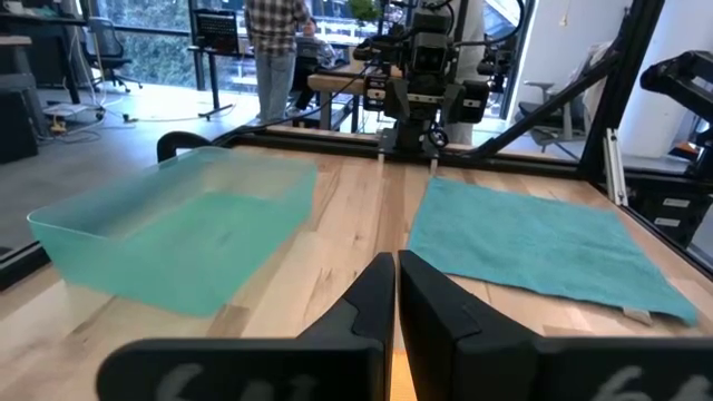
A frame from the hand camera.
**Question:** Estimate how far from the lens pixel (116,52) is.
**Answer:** Roughly 167.1 in.

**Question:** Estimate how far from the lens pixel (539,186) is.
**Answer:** Roughly 26.8 in.

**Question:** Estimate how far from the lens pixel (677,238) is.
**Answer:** Roughly 29.8 in.

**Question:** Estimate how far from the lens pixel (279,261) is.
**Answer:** Roughly 16.0 in.

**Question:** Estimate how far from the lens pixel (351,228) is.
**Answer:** Roughly 19.2 in.

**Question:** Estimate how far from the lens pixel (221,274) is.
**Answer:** Roughly 12.6 in.

